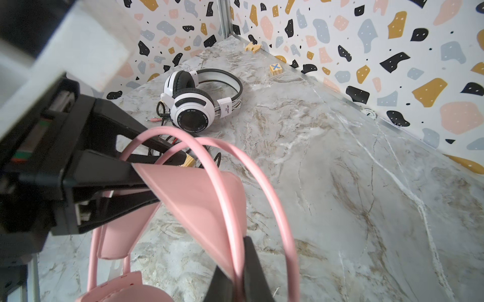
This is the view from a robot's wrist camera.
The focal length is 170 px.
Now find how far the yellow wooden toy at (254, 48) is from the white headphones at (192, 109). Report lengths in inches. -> 14.3 in
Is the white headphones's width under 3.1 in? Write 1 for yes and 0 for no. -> 0
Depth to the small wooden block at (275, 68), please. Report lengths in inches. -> 19.7 in
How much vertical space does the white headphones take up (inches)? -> 3.9 in
